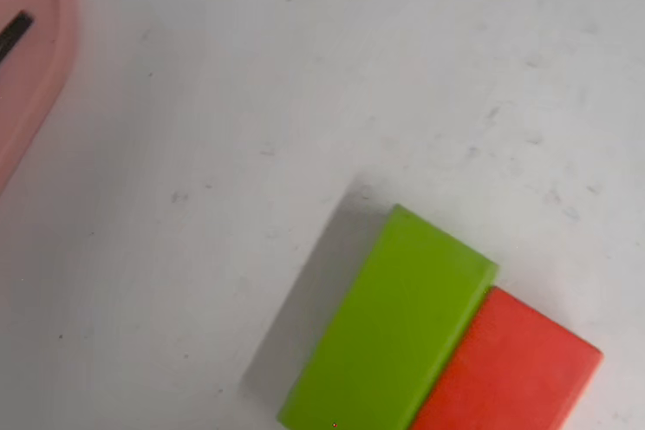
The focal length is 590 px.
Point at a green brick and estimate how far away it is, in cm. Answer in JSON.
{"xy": [410, 305], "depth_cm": 14.3}
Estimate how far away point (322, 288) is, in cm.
17.8
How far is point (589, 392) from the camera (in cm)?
16.0
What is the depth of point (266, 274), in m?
0.182
